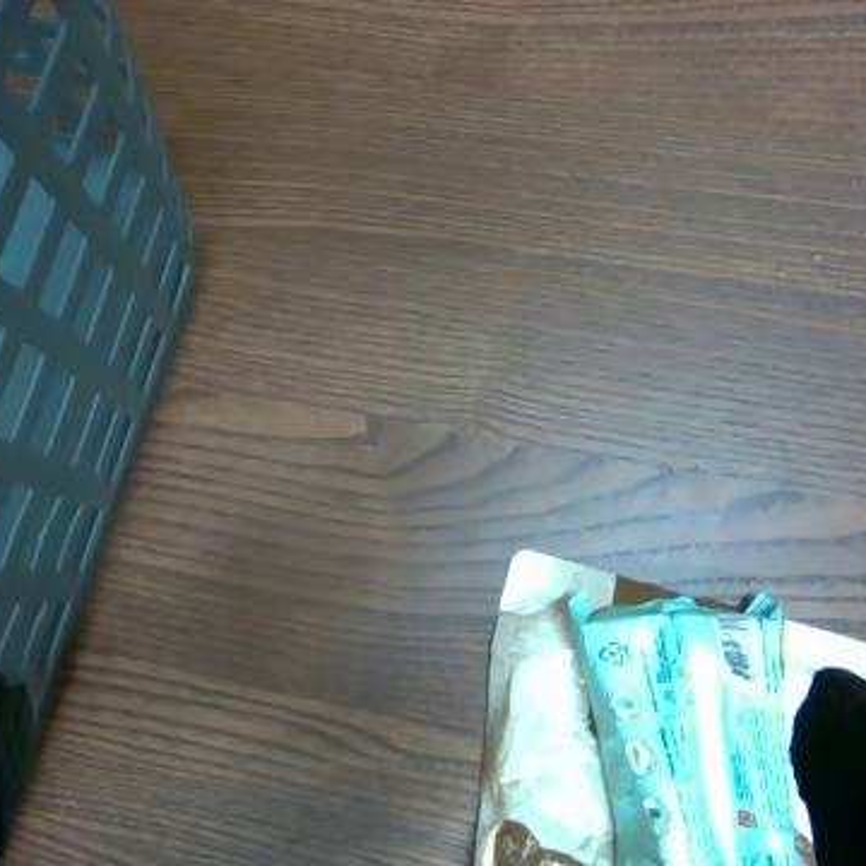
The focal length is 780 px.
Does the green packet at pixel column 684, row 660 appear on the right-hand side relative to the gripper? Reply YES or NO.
YES

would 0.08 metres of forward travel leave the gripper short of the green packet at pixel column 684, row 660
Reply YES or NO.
YES

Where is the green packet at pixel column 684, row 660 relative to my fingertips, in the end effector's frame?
right: 0.108 metres / down: 0.127 metres / forward: 0.149 metres

